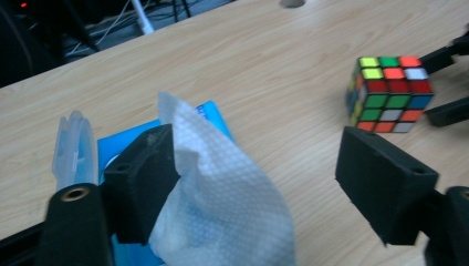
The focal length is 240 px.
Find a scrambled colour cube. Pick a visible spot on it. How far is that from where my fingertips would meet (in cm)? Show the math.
Where the fingertips would meet: at (254, 149), depth ≈ 11.4 cm
Scrambled colour cube: at (389, 93), depth ≈ 21.4 cm
Forward = object depth − fingertip depth = 21.4 − 11.4 = 10.0 cm
Right of the fingertips ≈ 13.0 cm
Down from the fingertips ≈ -4.3 cm
Total distance = √(forward² + right² + down²) = √(10.0² + 13.0² + (-4.3)²) = 17.0 cm
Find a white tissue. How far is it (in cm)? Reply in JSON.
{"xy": [223, 225], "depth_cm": 13.8}
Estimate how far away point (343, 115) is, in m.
0.274
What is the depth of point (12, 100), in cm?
37.3
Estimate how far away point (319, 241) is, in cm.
19.8
